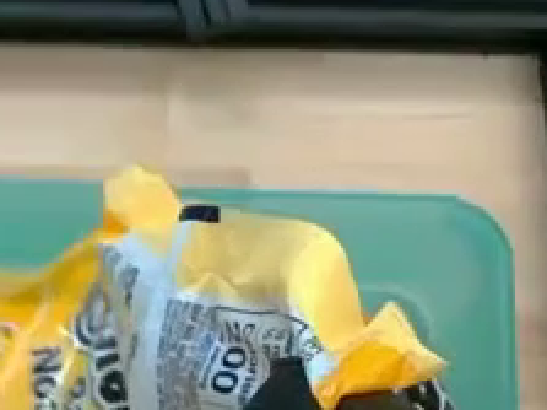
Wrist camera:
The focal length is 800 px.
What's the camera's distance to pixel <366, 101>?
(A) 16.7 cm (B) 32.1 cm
B
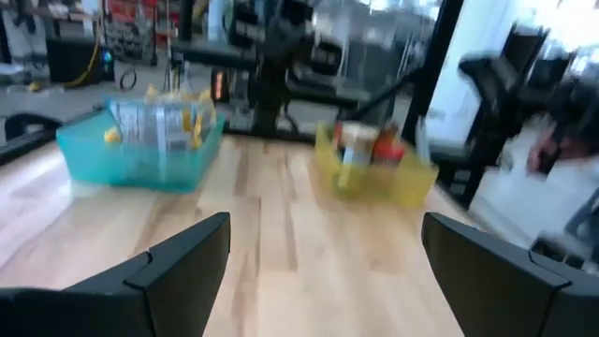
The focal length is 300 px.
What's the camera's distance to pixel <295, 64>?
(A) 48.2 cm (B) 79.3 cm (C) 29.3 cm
A
